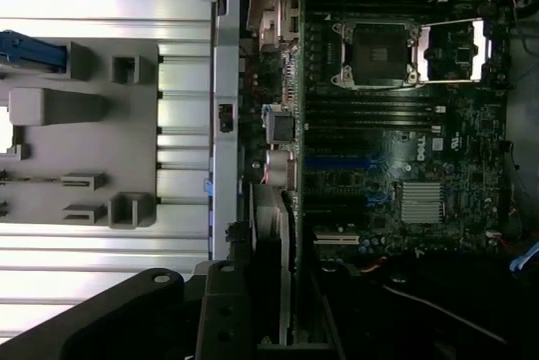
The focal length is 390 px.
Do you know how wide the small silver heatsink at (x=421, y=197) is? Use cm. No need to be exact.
4

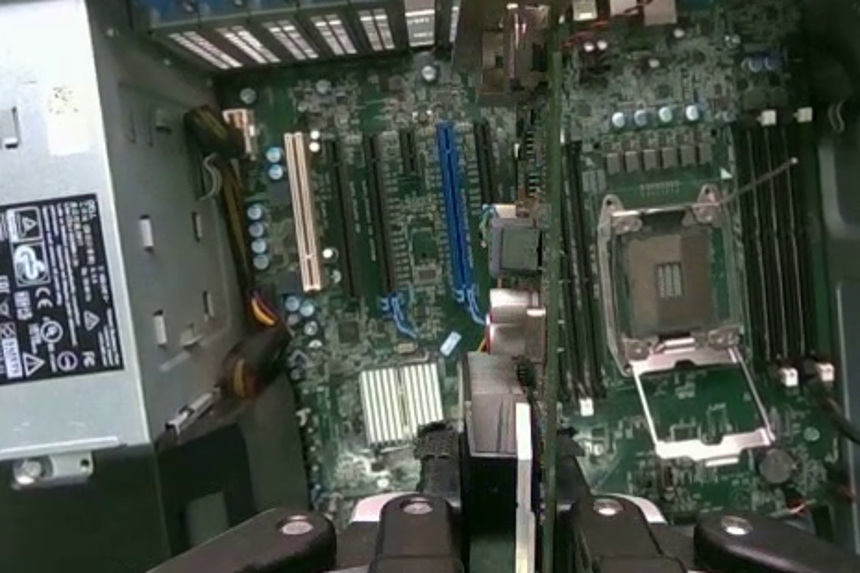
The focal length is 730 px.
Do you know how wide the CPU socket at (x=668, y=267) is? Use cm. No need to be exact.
8

